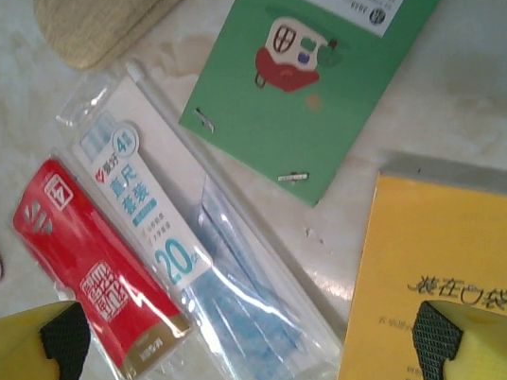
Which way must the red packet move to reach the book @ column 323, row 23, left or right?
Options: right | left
right
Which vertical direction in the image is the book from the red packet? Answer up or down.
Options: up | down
up
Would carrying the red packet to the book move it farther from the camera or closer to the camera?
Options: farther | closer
closer
